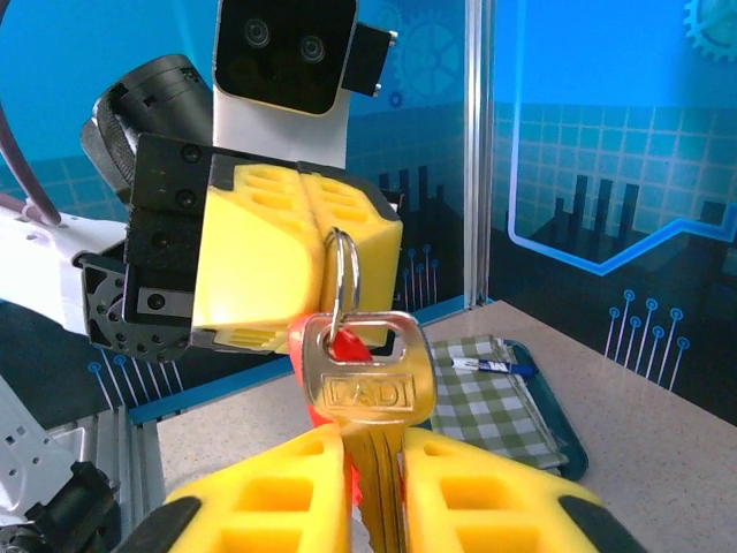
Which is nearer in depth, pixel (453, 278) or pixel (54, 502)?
pixel (54, 502)
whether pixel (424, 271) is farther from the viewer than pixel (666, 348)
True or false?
true
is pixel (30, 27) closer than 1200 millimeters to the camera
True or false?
true
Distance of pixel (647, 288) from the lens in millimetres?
674 millimeters
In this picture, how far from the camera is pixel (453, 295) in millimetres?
1022 millimeters
